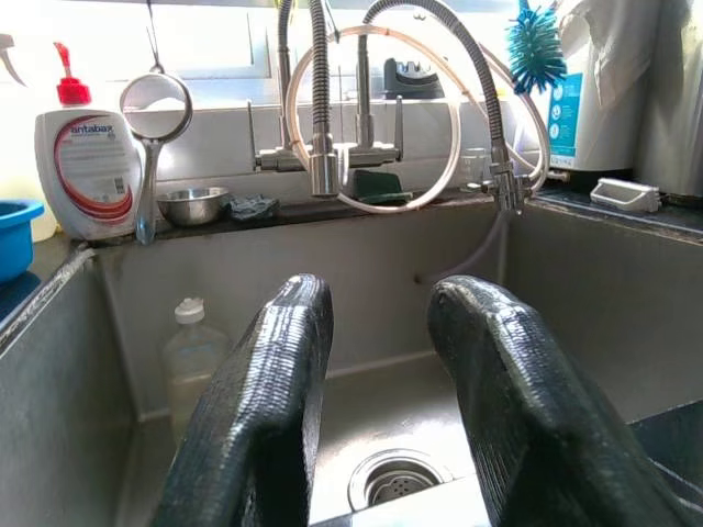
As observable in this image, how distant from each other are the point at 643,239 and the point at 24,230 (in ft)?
1.829

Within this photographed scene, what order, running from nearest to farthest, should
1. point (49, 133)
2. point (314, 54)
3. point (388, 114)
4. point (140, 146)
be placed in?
point (314, 54) → point (49, 133) → point (140, 146) → point (388, 114)

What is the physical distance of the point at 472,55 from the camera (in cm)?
45.9

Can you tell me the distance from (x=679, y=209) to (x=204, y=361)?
1.754 feet

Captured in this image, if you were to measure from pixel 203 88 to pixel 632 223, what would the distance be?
54.4cm

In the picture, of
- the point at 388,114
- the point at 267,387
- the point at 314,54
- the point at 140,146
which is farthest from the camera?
the point at 388,114

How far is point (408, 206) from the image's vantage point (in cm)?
56.0

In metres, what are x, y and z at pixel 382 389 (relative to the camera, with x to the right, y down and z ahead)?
(0.039, 0.170, 0.597)

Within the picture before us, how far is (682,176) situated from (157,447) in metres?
0.656

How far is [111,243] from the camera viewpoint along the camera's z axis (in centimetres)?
47.7

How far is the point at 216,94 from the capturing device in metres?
0.589

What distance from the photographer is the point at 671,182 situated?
490 millimetres

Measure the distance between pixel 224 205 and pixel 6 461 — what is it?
335 millimetres

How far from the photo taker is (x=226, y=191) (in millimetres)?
511

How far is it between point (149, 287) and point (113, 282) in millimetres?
37

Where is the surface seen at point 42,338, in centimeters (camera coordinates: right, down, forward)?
(-21.6, 5.2, 30.4)

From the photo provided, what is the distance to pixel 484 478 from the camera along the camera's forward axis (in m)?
0.072

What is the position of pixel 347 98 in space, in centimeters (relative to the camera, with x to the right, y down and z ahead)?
(-0.8, -21.4, 56.5)

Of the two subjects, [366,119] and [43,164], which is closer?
[43,164]

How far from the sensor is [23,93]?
0.440 meters

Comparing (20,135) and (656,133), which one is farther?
(656,133)

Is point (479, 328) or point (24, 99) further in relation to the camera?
point (24, 99)

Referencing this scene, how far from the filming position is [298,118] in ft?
1.826
